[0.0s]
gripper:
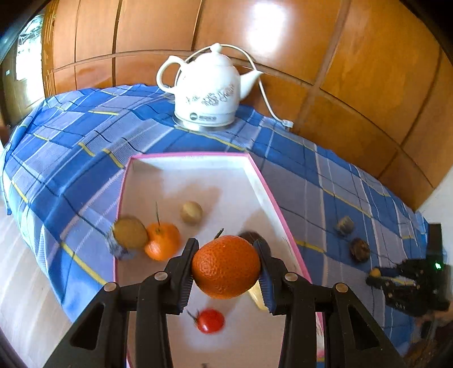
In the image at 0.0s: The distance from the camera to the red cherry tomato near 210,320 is 0.12 m.
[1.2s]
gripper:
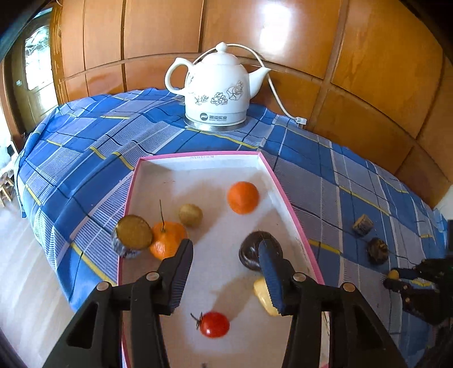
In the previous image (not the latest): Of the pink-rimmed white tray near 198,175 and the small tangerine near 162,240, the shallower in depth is the small tangerine.
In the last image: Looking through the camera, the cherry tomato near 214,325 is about 0.11 m away.
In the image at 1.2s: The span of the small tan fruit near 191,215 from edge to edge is 0.03 m.
